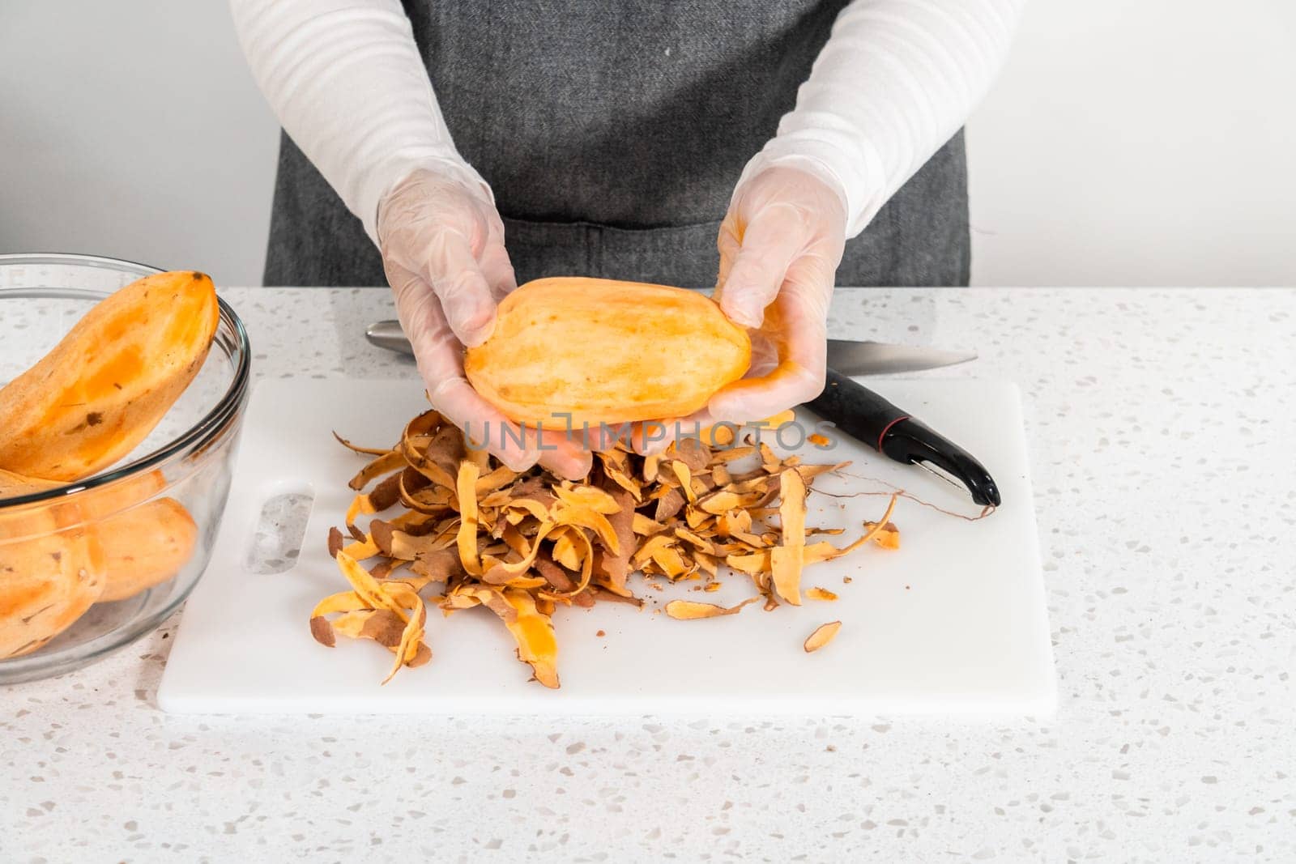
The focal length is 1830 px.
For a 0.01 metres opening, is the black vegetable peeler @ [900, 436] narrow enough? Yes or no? No
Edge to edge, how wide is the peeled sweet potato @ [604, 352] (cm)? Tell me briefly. Edge to edge, the peeled sweet potato @ [604, 352] spans 6.8 centimetres.
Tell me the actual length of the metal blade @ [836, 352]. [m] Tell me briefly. Judging from the image, the metal blade @ [836, 352] is about 0.356 metres long.
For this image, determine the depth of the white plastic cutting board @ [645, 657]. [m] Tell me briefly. Along the camera's viewing axis, the white plastic cutting board @ [645, 657] is 0.892 metres out.
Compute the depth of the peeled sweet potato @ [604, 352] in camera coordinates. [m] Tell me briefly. The peeled sweet potato @ [604, 352] sits 0.862 metres from the camera.
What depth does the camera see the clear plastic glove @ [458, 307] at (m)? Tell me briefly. Relative to the camera, the clear plastic glove @ [458, 307] sits at a depth of 0.887 metres.
